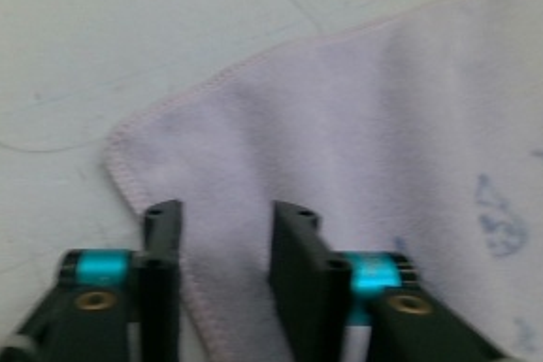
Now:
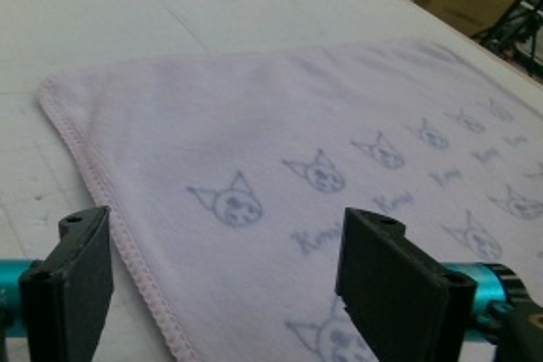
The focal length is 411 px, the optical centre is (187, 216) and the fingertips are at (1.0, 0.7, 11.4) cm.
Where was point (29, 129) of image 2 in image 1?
[91, 204]
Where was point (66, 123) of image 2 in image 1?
[142, 195]
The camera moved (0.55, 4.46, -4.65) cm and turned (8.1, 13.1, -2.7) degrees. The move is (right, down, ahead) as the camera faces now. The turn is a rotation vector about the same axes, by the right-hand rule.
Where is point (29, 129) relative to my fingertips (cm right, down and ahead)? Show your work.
Same point in image 1: (91, 204)
Lens distortion: small
Without the rotation = (91, 204) rotated by (-8.1, -13.1, 2.7) degrees = (-17, 257)
Parallax in y = 257 - 129 = 128 px
Pixels from centre = 257 - 216 = 41 px
Depth = (focal length * move down - pixels from centre * move ahead) / parallax = (411 * 4.46 - 41 * (-4.65)) / 128 = (1833.06 - (-190.65)) / 128 = 2023.71 / 128 = 15.8 cm
Right of the camera = (x - centre x) * depth / focal length = (29 - 187) * 15.8 / 411 = -6.1 cm
Down from the camera = (y - centre y) * depth / focal length = (129 - 216) * 15.8 / 411 = -3.3 cm
Offset = (right, down, depth) - fingertips = (-6.1, -3.3, 15.8) - (1.0, 0.7, 11.4) = (-7.1, -4.0, 4.4) cm
Between the fingers? no
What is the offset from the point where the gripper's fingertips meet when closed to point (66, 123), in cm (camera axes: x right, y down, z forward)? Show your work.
Same point in image 1: (142, 195)
Lens distortion: small
Without the rotation = (142, 195) rotated by (-8.1, -13.1, 2.7) degrees = (42, 249)
Parallax in y = 249 - 123 = 126 px
Pixels from centre = 249 - 216 = 33 px
Depth = (focal length * move down - pixels from centre * move ahead) / parallax = (411 * 4.46 - 33 * (-4.65)) / 126 = (1833.06 - (-153.45)) / 126 = 1986.51 / 126 = 15.8 cm
Right of the camera = (x - centre x) * depth / focal length = (66 - 187) * 15.8 / 411 = -4.7 cm
Down from the camera = (y - centre y) * depth / focal length = (123 - 216) * 15.8 / 411 = -3.6 cm
Offset = (right, down, depth) - fingertips = (-4.7, -3.6, 15.8) - (1.0, 0.7, 11.4) = (-5.7, -4.3, 4.4) cm
Between the fingers? no
